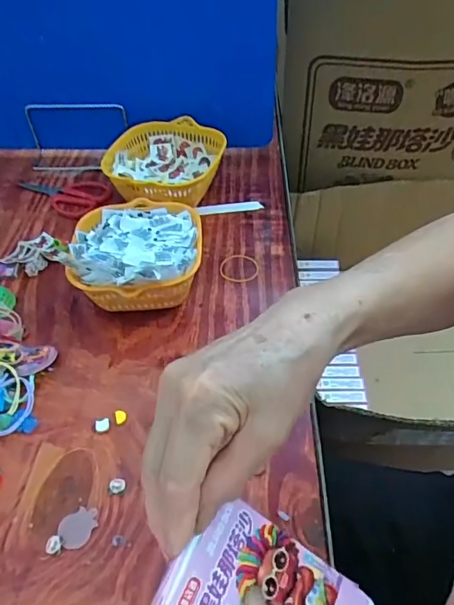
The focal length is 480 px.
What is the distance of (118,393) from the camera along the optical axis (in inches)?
17.74

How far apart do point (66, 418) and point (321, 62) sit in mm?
610

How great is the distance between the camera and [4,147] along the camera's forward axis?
0.77 metres

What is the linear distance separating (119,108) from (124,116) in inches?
0.86

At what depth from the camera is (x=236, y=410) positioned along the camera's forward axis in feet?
0.73

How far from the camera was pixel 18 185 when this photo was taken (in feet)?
2.26

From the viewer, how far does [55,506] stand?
37.8 centimetres

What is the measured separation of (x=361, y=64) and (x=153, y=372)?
547 millimetres

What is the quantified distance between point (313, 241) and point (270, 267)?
1.158 feet

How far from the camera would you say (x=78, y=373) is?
18.37 inches

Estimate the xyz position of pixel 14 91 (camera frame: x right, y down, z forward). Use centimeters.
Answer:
(-30.0, -29.7, 67.0)

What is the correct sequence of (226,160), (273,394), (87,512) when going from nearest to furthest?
1. (273,394)
2. (87,512)
3. (226,160)

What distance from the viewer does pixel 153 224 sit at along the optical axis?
1.767ft

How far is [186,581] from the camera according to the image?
0.756 ft

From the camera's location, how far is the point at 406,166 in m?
0.81

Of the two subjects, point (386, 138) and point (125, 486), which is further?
point (386, 138)

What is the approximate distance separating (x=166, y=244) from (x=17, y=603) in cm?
33.6

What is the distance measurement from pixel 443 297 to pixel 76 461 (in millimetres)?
316

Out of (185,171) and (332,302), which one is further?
(185,171)

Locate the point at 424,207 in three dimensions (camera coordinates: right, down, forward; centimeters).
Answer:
(35.7, -17.3, 86.1)

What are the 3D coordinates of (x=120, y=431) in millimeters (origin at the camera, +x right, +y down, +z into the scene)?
(-95, 115, 424)

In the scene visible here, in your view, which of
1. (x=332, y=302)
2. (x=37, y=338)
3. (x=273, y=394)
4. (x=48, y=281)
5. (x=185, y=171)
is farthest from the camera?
(x=185, y=171)

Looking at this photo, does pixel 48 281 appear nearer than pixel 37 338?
No
